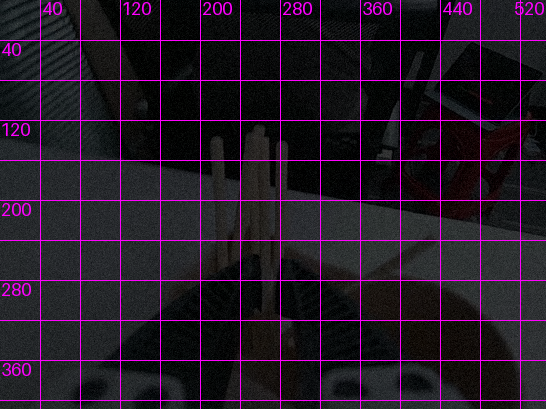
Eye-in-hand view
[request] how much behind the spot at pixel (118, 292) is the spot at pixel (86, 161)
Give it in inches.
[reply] 4.8 inches
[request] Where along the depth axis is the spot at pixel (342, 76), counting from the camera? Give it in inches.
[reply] 23.5 inches
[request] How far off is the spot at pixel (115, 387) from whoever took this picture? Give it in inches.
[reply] 2.8 inches
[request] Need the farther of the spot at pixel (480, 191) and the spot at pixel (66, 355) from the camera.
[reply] the spot at pixel (480, 191)
